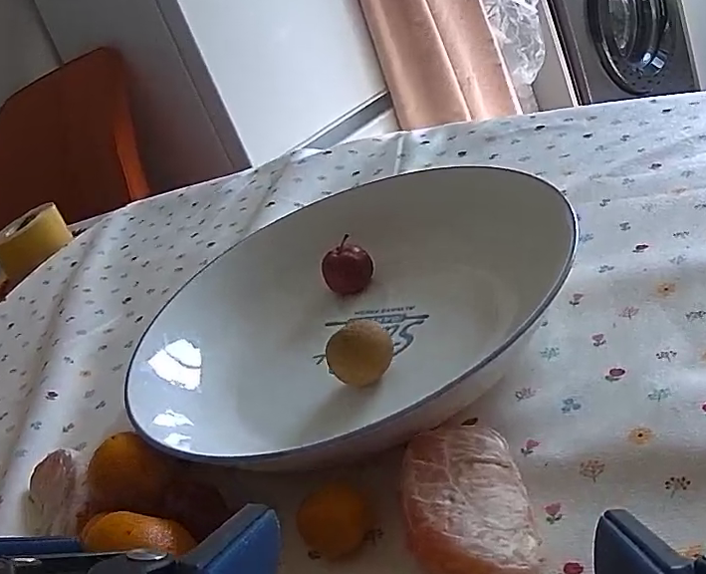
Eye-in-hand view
* **pixel x=251, y=0 behind pixel x=29, y=381 (depth):** 2.2 ft
* **distance camera to pixel x=402, y=12:** 4.3 ft
* **depth reading for pixel x=494, y=460:** 0.8 ft
* **estimated depth of pixel x=399, y=85:** 4.4 ft
* **distance pixel x=29, y=381 to pixel x=402, y=12:** 3.4 ft
* **camera-to-pixel x=176, y=155 distance:** 4.3 ft
* **pixel x=440, y=5 observed depth:** 4.3 ft
